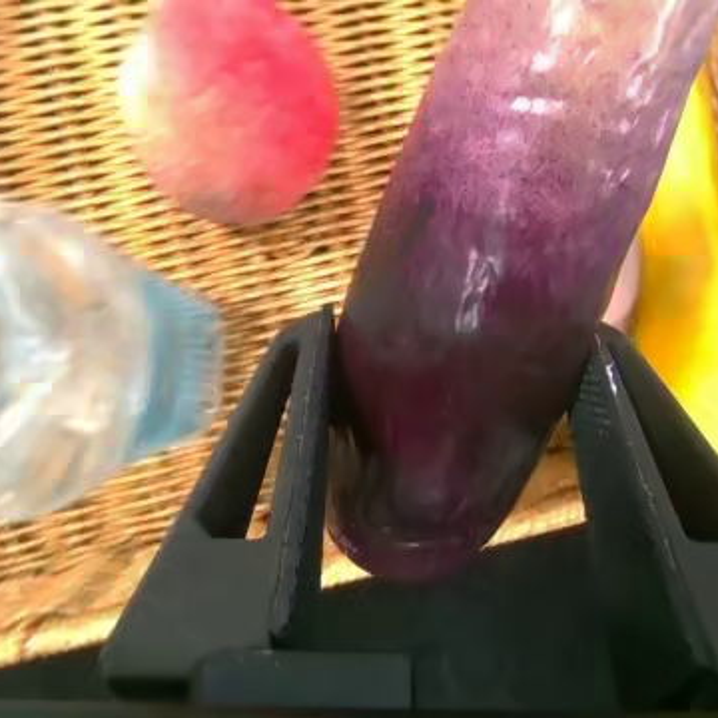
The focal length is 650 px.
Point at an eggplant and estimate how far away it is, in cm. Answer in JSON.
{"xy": [525, 178], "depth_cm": 8.8}
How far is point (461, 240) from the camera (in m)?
0.09
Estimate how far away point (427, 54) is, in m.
0.25
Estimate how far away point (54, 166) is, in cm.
24.1
